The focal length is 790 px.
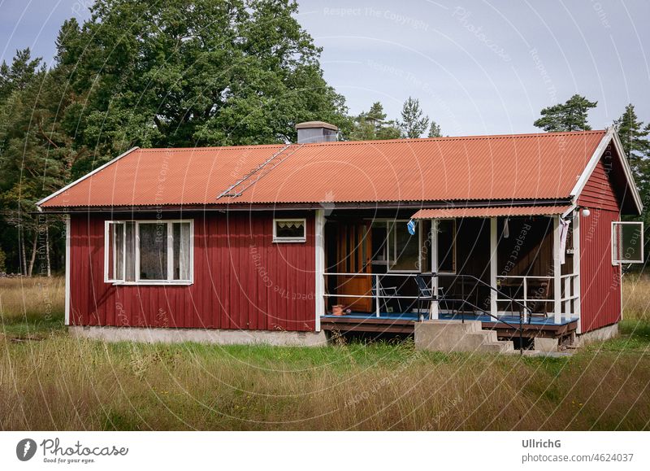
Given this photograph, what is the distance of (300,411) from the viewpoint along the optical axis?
36.6ft

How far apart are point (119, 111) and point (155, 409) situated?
71.7 ft

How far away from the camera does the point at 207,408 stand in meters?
11.4

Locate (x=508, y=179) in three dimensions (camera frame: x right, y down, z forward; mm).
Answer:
(4057, -1241, 17500)

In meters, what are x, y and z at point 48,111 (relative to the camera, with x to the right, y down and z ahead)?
(-14.54, -6.49, 41.53)

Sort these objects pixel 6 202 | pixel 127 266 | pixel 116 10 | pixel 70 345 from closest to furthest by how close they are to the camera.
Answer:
pixel 70 345 < pixel 127 266 < pixel 116 10 < pixel 6 202

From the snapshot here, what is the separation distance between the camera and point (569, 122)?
42.0 m

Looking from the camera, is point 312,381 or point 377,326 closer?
point 312,381

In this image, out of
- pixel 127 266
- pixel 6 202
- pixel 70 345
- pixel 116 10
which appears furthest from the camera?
pixel 6 202

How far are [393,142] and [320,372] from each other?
9.27 metres

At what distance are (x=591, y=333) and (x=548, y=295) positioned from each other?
150cm

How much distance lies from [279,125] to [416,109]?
15.0 m

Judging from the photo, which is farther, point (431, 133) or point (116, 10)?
point (431, 133)

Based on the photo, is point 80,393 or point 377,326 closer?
point 80,393

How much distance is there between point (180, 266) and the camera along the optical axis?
1891 cm

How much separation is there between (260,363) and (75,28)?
79.1 ft

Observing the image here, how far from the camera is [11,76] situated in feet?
184

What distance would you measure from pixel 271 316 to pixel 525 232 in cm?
611

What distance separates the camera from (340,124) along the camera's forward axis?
34.3 meters

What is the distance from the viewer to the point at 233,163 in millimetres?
21359

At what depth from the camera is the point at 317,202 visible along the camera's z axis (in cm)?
1728

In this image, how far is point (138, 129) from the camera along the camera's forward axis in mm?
30859

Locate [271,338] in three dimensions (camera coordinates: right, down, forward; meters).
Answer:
(-1.22, 2.37, 18.12)
